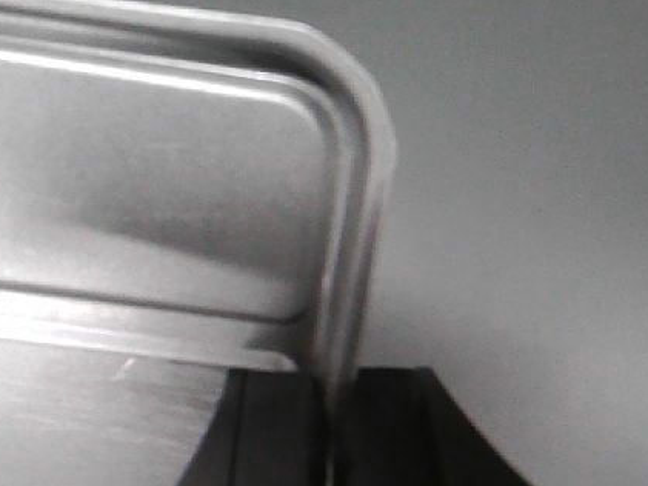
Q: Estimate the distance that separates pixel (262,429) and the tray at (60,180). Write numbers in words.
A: Six centimetres.
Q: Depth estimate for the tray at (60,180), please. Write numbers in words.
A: Twelve centimetres.
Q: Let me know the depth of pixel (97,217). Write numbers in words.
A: Thirteen centimetres.
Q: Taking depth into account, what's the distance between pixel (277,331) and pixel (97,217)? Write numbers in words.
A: Four centimetres.
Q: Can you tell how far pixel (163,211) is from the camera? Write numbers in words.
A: Thirteen centimetres.
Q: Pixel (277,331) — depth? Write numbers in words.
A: Thirteen centimetres.
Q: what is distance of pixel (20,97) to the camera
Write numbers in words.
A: Twelve centimetres.
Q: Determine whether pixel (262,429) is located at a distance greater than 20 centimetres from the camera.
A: No.
